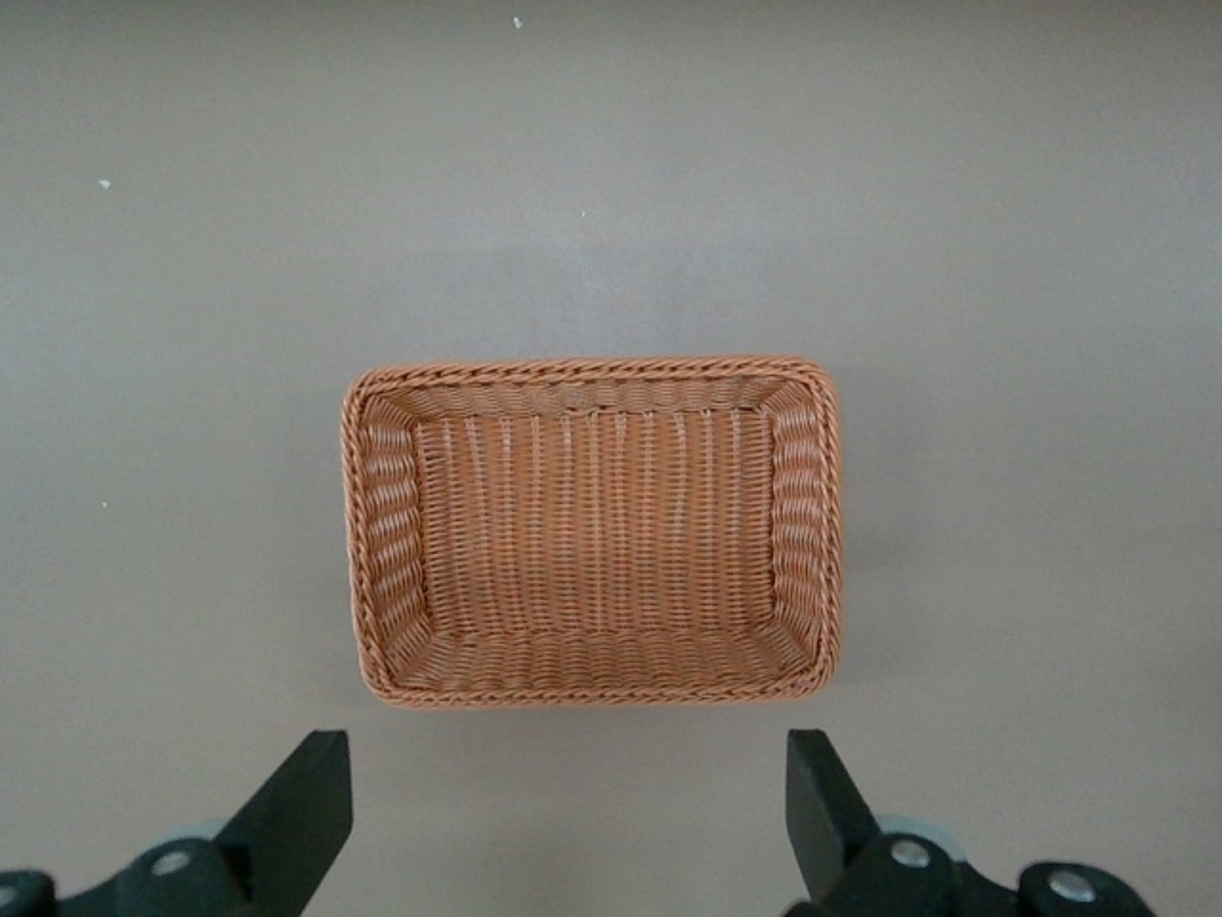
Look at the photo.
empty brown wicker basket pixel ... (594, 371)
